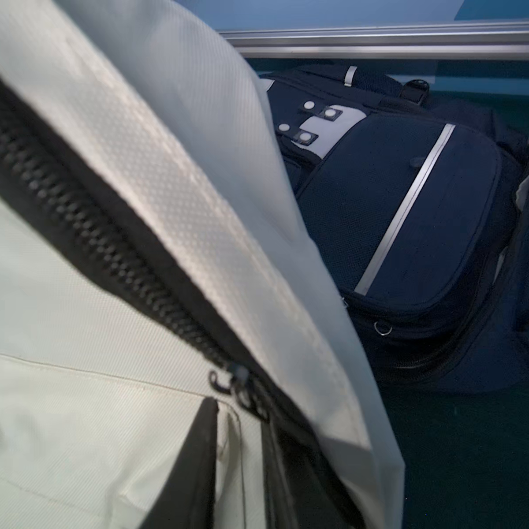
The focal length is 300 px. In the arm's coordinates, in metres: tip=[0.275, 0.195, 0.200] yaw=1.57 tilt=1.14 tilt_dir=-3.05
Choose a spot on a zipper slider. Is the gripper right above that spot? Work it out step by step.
Zipper slider: pixel (234, 385)
Where the gripper would land: (234, 424)
Offset right in the image: about 0.006 m
Offset up in the image: about 0.003 m
Image right, in the arm's axes = (cos(yaw), sin(yaw)) = (cos(1.57), sin(1.57)) = (0.001, 1.000)
Image up, in the arm's axes = (-sin(yaw), cos(yaw)) = (-1.000, 0.001)
Move = offset right * image right + offset up * image up = 0.006 * (0.001, 1.000) + 0.003 * (-1.000, 0.001) = (-0.003, 0.006) m
Target = tip + move = (0.275, 0.195) + (-0.003, 0.006) = (0.272, 0.201) m
Distance to move = sqrt((-0.003)^2 + 0.006^2) = 0.007 m
Lined up (within 0.02 m)? 0.007 < 0.02, so yes
